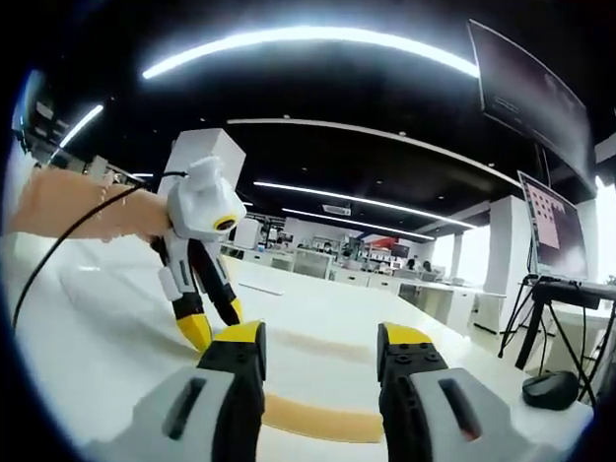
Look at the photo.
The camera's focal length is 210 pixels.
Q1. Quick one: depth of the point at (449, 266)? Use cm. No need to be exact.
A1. About 440 cm.

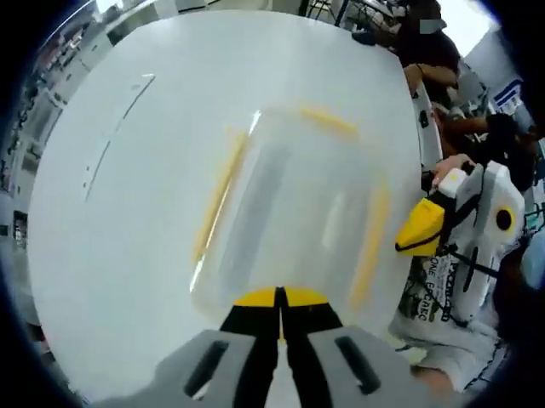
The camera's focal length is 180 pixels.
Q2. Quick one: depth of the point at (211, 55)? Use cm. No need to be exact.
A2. About 25 cm.

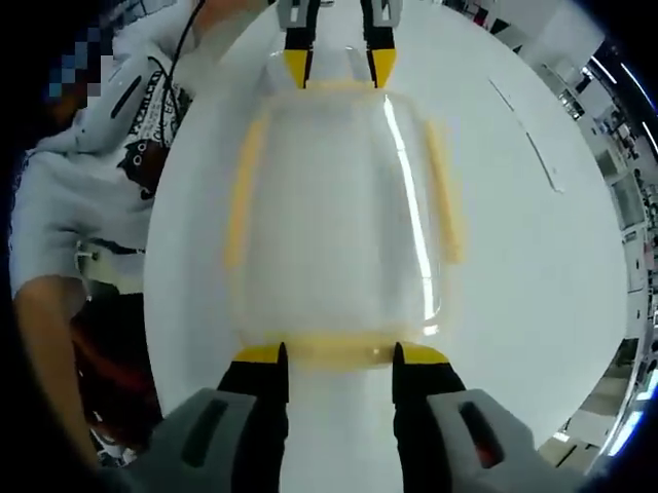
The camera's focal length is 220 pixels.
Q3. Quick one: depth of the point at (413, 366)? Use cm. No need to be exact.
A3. About 8 cm.

